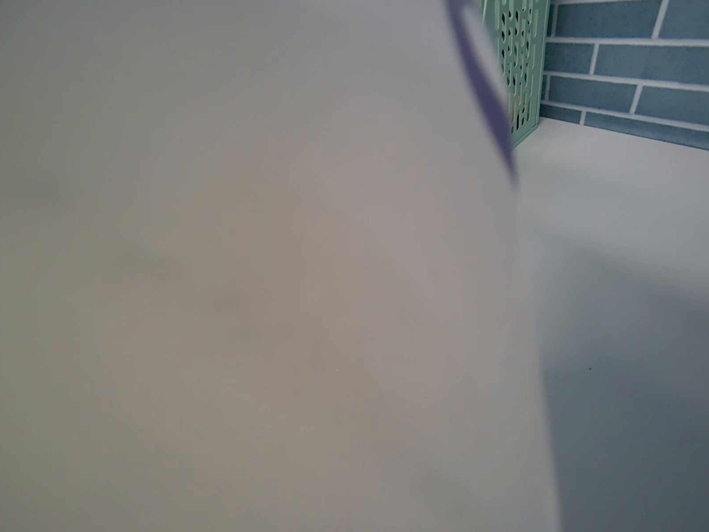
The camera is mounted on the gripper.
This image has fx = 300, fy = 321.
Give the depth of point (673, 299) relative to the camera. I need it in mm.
231 mm
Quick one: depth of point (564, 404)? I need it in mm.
214 mm
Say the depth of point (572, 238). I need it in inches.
12.1 in
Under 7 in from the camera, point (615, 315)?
no
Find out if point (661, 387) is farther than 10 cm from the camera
yes
